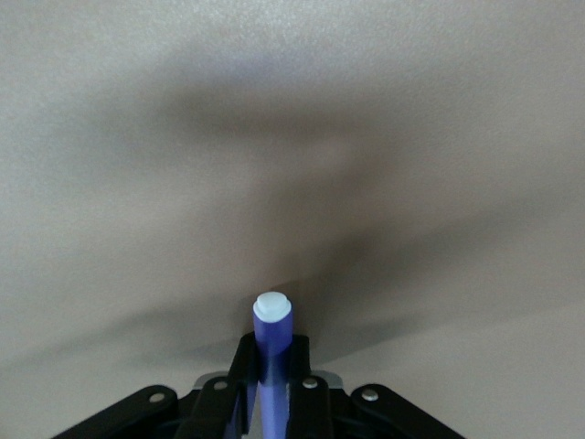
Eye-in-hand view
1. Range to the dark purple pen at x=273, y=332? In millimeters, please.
137 millimeters from the camera.
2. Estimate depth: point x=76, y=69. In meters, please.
Close to 0.10 meters.
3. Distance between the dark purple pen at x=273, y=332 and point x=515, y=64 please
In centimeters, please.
12 centimeters or so.
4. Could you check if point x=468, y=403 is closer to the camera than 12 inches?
yes
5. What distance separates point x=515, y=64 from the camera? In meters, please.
About 0.11 meters from the camera.
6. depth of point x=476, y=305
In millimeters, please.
Depth: 147 millimeters.
